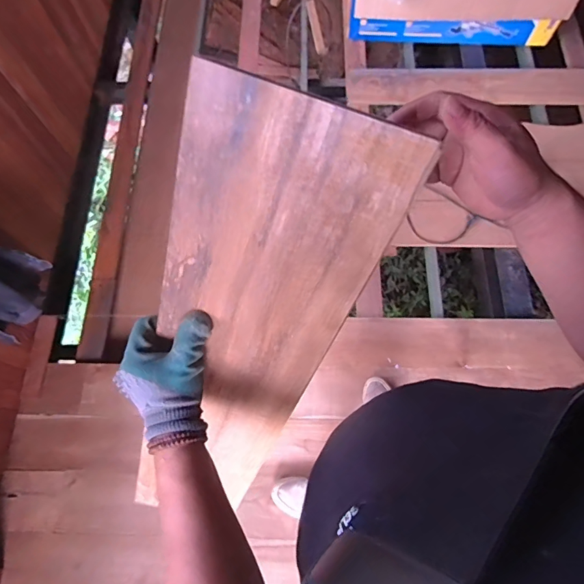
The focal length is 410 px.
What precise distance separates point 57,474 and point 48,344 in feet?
1.392

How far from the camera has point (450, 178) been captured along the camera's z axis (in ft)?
1.293

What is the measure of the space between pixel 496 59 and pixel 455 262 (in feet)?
3.116

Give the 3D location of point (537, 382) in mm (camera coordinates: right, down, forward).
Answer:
(770, 285, 1298)

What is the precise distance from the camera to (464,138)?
317 millimetres

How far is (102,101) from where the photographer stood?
1942mm

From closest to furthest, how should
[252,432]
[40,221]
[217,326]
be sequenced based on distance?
1. [217,326]
2. [252,432]
3. [40,221]

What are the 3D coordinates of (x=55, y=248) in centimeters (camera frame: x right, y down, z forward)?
(-89.0, -16.4, 155.6)

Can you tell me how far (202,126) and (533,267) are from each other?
320 mm

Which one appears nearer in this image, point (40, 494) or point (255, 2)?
point (40, 494)

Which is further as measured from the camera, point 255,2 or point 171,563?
point 255,2

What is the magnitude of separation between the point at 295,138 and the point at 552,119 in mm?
1838

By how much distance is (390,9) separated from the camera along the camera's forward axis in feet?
5.203

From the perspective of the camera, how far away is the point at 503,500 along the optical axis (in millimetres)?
197

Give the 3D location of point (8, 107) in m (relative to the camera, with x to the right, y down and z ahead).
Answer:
(-0.879, -0.572, 1.281)

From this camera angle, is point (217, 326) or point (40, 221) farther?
point (40, 221)

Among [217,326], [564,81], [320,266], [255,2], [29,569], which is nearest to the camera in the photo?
[320,266]

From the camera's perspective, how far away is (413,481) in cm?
25.4

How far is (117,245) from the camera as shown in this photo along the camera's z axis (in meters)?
1.524

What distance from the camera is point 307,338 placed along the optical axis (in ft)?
1.353

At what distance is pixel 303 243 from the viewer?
1.109 ft

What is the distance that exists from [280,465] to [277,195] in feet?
3.647

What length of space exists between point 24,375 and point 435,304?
1417mm
